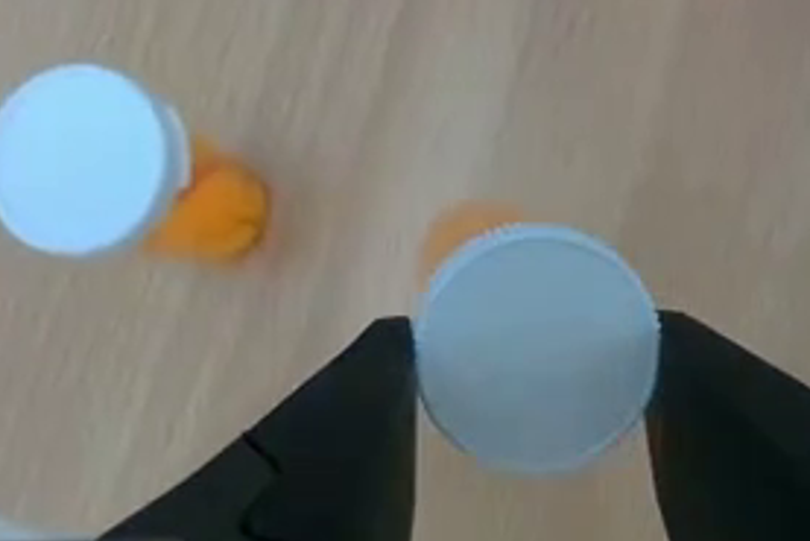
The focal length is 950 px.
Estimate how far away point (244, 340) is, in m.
0.184
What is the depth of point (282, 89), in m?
0.191
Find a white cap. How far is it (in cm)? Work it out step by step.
Location: (536, 314)
Edges: (536, 226), (536, 472)
Size in pixels = 472 - 226 = 246 px
Physical size: about 2.6 cm
Depth = focal length * physical size / size in pixels = 950 * 2.6 / 246 = 10.0 cm
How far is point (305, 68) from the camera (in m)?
0.191
